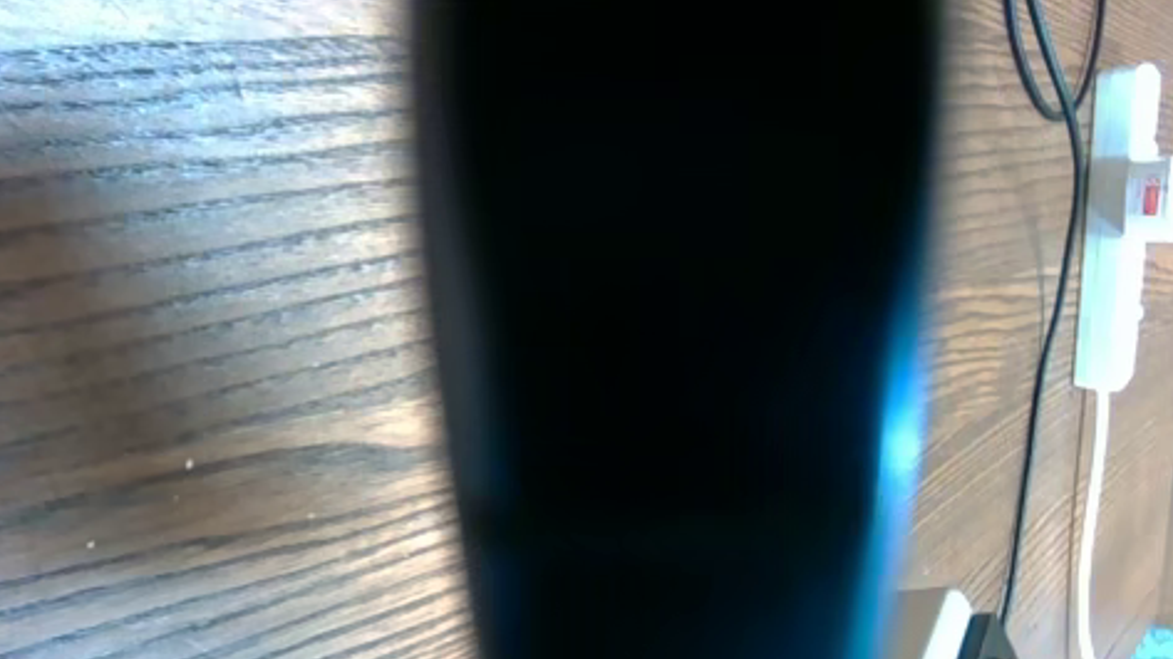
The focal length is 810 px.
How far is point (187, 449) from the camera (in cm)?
14.8
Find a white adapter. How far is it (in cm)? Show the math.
Position in the image: (1144, 187)
Opposite edges: (1134, 367), (1155, 68)
Span in pixels = √((1155 - 1134)² + (367 - 68)²) = 300 px
Physical span ≈ 19.3 cm
Distance = focal length × physical span / span in pixels = 810 × 19.3 / 300 = 52.1 cm
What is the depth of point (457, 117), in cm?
17.6
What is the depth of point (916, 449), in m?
0.372
